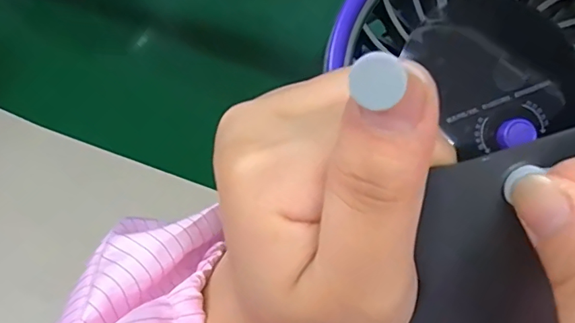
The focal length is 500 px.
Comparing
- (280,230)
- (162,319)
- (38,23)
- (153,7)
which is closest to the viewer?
(280,230)

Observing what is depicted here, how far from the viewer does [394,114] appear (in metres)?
0.091

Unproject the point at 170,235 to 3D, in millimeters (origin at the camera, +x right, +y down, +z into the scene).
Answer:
(-45, 29, 195)

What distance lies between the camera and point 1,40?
0.701m

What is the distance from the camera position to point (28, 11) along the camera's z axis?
0.707 meters

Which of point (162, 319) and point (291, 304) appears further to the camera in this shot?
point (162, 319)

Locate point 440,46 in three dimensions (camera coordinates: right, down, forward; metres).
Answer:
(0.059, -0.045, 0.196)

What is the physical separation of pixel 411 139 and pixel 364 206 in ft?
0.052

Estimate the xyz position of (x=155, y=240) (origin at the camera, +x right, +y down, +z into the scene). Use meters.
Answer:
(-0.050, 0.030, 0.191)

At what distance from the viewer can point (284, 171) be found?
0.111 metres

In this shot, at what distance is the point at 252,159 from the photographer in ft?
0.369

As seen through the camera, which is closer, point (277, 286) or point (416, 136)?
point (416, 136)

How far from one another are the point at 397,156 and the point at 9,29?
0.752 meters

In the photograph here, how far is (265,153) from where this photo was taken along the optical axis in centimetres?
11.3

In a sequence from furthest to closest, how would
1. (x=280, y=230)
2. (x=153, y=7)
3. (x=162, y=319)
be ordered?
(x=153, y=7)
(x=162, y=319)
(x=280, y=230)

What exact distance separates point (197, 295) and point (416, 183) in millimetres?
106

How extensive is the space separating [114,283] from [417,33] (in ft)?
0.487

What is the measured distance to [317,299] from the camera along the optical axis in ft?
0.364

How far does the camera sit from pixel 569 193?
0.106 m

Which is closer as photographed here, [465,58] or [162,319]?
[162,319]

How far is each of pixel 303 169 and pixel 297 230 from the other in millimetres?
13

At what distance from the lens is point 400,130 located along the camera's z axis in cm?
9.3

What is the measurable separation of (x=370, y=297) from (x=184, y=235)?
4.10 inches
